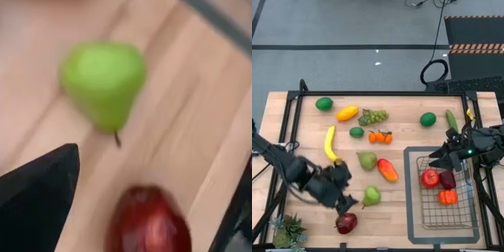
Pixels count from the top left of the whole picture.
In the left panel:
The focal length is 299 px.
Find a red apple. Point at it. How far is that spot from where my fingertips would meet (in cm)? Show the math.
Where the fingertips would meet: pixel (185, 155), depth ≈ 11.0 cm
Red apple: pixel (148, 230), depth ≈ 24.1 cm
Ahead = object depth − fingertip depth = 24.1 − 11.0 = 13.1 cm
Right of the fingertips ≈ -1.8 cm
Down from the fingertips ≈ 8.3 cm
Straight-line distance = √(ahead² + right² + down²) = √(13.1² + (-1.8)² + 8.3²) = 15.6 cm
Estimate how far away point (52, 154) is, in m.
0.093
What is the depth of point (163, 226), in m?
0.246
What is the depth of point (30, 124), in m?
0.278
